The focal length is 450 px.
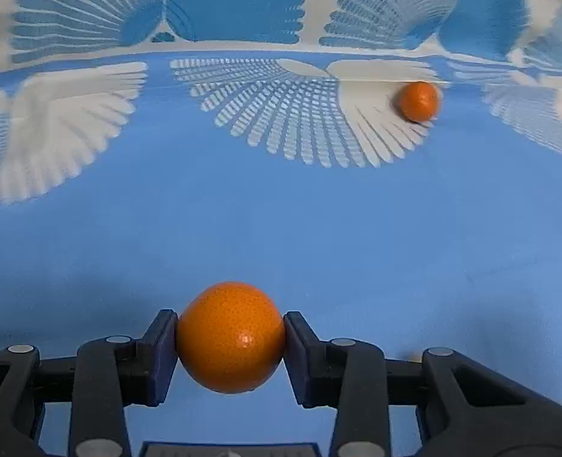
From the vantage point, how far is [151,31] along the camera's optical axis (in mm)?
358

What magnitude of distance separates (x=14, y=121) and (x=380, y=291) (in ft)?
1.074

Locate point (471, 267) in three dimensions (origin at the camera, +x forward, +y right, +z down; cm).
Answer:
(34.1, 15.5, 3.2)

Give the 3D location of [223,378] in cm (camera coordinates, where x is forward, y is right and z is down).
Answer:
(13.0, -1.7, 4.6)

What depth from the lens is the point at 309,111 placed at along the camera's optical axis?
384 millimetres

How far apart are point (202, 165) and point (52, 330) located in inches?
6.53

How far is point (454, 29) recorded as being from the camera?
0.444 metres

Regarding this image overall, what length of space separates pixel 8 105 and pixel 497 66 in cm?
53.7

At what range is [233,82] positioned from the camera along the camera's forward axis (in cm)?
38.1

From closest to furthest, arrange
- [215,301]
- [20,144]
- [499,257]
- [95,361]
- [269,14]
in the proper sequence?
1. [95,361]
2. [215,301]
3. [20,144]
4. [499,257]
5. [269,14]

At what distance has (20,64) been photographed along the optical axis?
1.087 ft

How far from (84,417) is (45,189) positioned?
28.3cm

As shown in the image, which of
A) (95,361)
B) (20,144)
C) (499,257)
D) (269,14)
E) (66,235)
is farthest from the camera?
(269,14)

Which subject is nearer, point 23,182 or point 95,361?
point 95,361

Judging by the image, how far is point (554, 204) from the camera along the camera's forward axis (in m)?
0.393

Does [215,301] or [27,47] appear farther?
[27,47]

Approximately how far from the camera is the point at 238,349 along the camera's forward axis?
13.0 cm

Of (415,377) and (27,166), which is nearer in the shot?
(415,377)

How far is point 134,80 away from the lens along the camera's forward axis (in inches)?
14.17

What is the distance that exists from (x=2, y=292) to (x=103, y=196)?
104 millimetres

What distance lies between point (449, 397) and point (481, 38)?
0.505 metres

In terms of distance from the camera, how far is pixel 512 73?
479 millimetres

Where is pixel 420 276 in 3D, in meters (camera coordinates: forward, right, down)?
(0.329, 0.107, 0.037)
